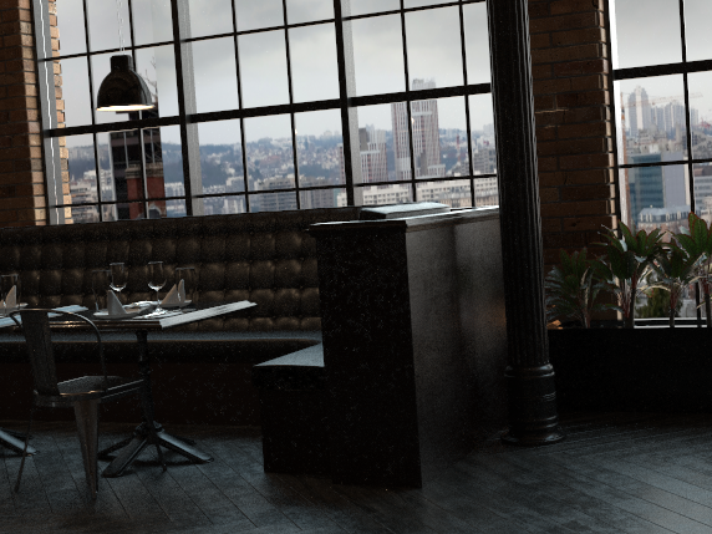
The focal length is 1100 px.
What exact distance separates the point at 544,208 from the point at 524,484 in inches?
86.4

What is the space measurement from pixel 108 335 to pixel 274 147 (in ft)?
5.39

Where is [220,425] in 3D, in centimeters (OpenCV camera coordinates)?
(-77, 91, 641)

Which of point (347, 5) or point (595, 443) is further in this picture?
point (347, 5)

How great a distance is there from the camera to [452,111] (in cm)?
683

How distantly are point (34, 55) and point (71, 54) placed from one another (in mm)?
281

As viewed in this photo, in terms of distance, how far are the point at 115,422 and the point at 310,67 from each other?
2.57 meters

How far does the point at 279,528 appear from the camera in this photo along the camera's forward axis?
4326 mm

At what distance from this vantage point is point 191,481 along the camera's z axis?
17.0ft

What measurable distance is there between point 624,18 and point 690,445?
2574mm

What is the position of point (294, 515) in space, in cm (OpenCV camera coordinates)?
(-25, 100, 448)

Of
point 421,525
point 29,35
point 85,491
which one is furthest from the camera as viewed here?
point 29,35

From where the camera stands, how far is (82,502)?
4940mm

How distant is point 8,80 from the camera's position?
316 inches

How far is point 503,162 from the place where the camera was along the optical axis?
17.5 ft

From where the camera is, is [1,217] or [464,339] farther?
[1,217]

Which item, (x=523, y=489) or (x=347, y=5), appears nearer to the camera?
(x=523, y=489)

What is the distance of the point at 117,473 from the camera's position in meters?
5.37

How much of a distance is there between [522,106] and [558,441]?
1.64 meters

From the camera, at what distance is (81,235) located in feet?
24.3

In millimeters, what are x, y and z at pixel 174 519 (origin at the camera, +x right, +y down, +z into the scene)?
(-735, 1027, 4555)

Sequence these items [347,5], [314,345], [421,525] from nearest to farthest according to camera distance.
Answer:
[421,525], [314,345], [347,5]

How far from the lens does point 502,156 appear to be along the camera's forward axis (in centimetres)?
535
